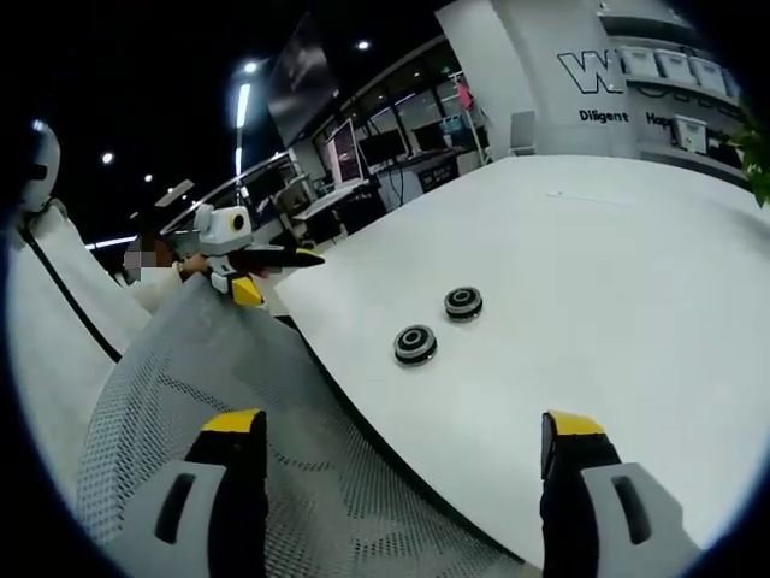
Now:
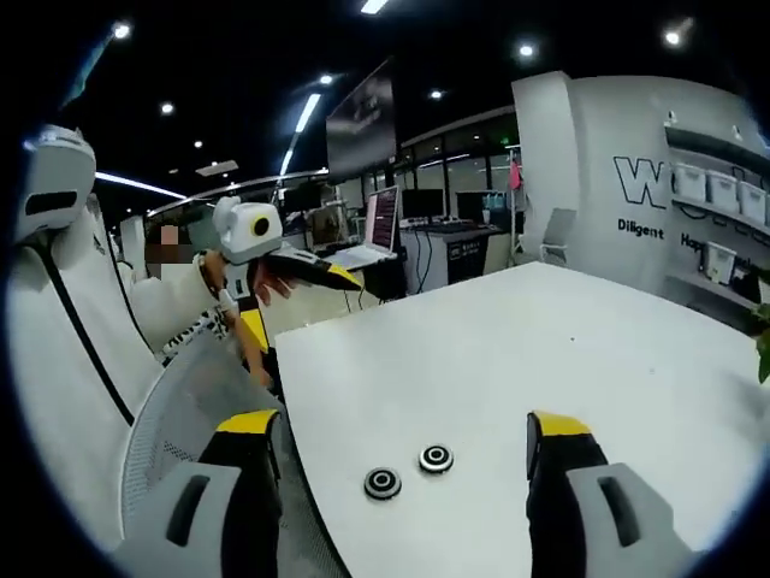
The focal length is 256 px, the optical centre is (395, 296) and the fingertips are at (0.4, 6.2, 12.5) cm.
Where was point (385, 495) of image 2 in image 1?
[419, 354]
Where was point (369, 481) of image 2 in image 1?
[399, 343]
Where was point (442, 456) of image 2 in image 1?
[468, 296]
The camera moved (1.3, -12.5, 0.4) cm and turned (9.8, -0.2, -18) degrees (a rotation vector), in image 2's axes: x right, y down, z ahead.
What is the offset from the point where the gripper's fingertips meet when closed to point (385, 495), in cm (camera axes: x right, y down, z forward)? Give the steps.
Match in image 1: (419, 354)
Lens distortion: too large to triangulate
Depth ≈ 22.5 cm
Right of the camera ≈ -1.1 cm
Down from the camera ≈ 22.5 cm
Offset = (right, down, depth) - fingertips = (-1.1, 22.5, 22.5) - (0.4, 6.2, 12.5) = (-1.5, 16.3, 10.0) cm
Between the fingers? no
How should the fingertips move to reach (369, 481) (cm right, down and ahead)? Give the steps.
Match in image 1: (399, 343)
Lens distortion: too large to triangulate
Depth ≈ 24.2 cm
Right of the camera ≈ -3.0 cm
Down from the camera ≈ 21.6 cm
Offset = (right, down, depth) - fingertips = (-3.0, 21.6, 24.2) - (0.4, 6.2, 12.5) = (-3.4, 15.4, 11.7) cm
Between the fingers? no
